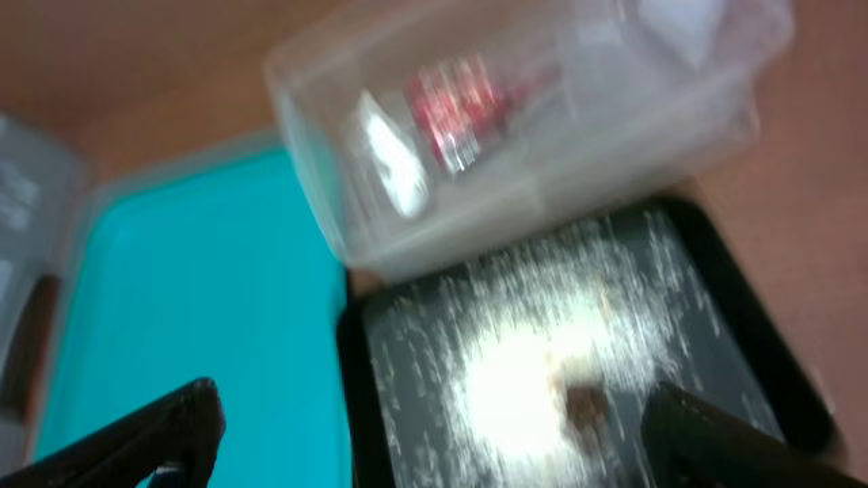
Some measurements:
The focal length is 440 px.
fingertip distance (the teal tray at pixel 206,297)	39.3 cm.
